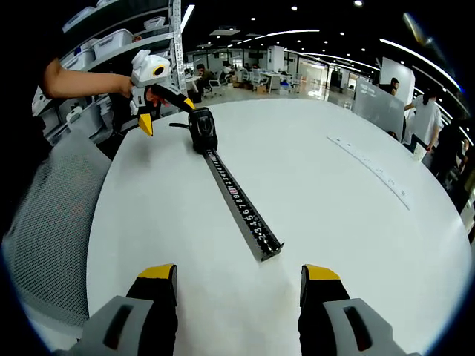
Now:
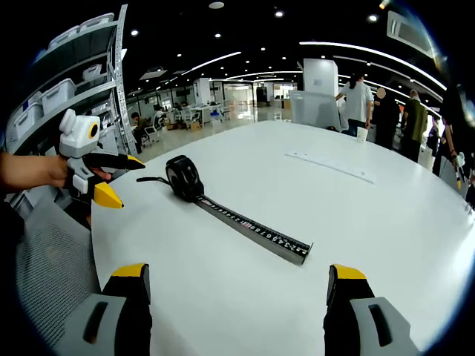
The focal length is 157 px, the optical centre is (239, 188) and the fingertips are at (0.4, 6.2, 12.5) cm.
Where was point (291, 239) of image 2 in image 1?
[266, 226]
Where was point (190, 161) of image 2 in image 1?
[209, 114]
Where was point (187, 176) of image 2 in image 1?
[201, 127]
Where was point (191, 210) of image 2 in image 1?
[196, 161]
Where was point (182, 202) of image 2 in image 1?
[193, 151]
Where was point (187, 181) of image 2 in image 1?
[200, 132]
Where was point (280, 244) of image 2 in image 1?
[251, 226]
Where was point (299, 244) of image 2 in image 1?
[270, 236]
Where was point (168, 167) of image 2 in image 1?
[189, 115]
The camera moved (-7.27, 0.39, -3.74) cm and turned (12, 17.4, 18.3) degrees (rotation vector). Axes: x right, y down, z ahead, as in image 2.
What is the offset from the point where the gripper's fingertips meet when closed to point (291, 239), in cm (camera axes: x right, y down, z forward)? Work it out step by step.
Match in image 1: (266, 226)
Lens distortion: small
With the camera's turn undone = (266, 226) rotated by (-12, -17.4, -18.3) degrees = (235, 258)
Disparity in x = 235 - 291 = -56 px
Pixels from centre = 235 - 239 = -4 px
Depth = (focal length * move right - pixels from centre * move ahead) / disparity = (157 * (-7.27) - (-4) * (-3.74)) / (-56) = (-1141.39 - 14.96) / (-56) = -1156.35 / (-56) = 20.6 cm
Right of the camera ~ 7.4 cm
Down from the camera ~ 7.1 cm
Offset = (right, down, depth) - fingertips = (7.4, 7.1, 20.6) - (0.4, 6.2, 12.5) = (7.0, 0.9, 8.1) cm
Between the fingers? no
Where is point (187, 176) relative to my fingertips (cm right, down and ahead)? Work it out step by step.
Match in image 1: (201, 127)
Lens distortion: small
With the camera's turn undone = (201, 127) rotated by (-12, -17.4, -18.3) degrees = (134, 180)
Disparity in x = 134 - 187 = -53 px
Pixels from centre = 134 - 239 = -105 px
Depth = (focal length * move right - pixels from centre * move ahead) / disparity = (157 * (-7.27) - (-105) * (-3.74)) / (-53) = (-1141.39 - 392.7) / (-53) = -1534.09 / (-53) = 28.9 cm
Right of the camera ~ -9.9 cm
Down from the camera ~ -2.3 cm
Offset = (right, down, depth) - fingertips = (-9.9, -2.3, 28.9) - (0.4, 6.2, 12.5) = (-10.3, -8.5, 16.4) cm
Between the fingers? no
